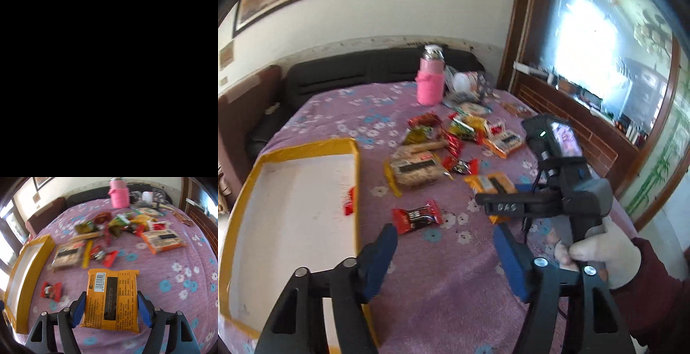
The distance separating the orange snack packet at <113, 299> and point <165, 278> is roughly 10 centimetres.
Between point <165, 278> and the orange snack packet at <113, 299>, the nearer to the camera turns out to be the orange snack packet at <113, 299>.
Between point <167, 278> and point <82, 277>, the distance is 16 centimetres.
Between point <167, 278> and point <136, 245>, the more distant from the lens is point <136, 245>.
Out of point <82, 277> and point <84, 330>, the one further from the camera is point <82, 277>.
In camera coordinates, point <177, 270> has a depth of 13 centimetres.
Between point <136, 245> and point <132, 233>, the distance is 5 centimetres.
Point <132, 233> sits 20 centimetres from the camera.
